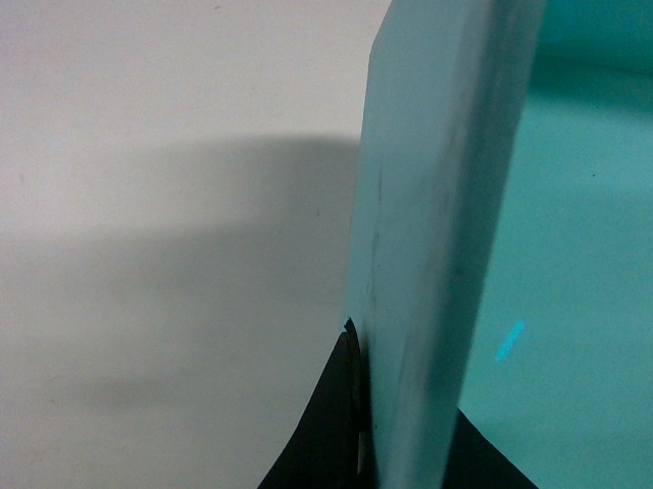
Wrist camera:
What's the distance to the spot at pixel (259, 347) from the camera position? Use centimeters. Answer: 22.5 centimeters
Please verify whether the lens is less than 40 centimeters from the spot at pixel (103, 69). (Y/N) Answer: Y
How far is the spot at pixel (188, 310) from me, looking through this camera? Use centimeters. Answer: 22.1 centimeters
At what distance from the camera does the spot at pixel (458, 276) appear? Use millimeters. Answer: 50 millimeters
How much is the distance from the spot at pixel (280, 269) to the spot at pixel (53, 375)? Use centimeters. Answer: 13.0 centimeters
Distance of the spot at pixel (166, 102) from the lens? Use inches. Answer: 8.4 inches
